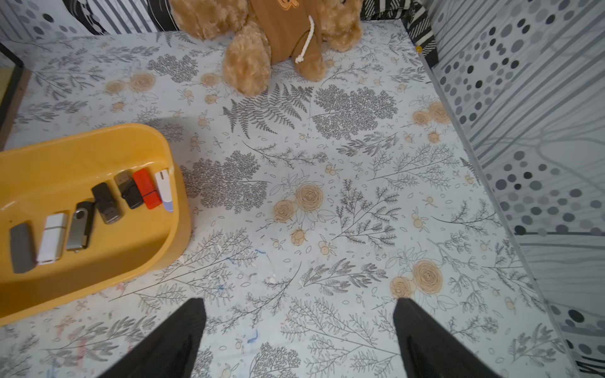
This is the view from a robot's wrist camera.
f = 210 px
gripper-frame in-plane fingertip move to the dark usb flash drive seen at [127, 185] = 22.9 cm to the left and 3.3 cm down.
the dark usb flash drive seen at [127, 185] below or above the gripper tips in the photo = Above.
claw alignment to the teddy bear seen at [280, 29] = 3.2 cm to the left and 14.6 cm up.
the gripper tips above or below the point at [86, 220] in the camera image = Below.
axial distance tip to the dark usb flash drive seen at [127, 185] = 18.6 cm.
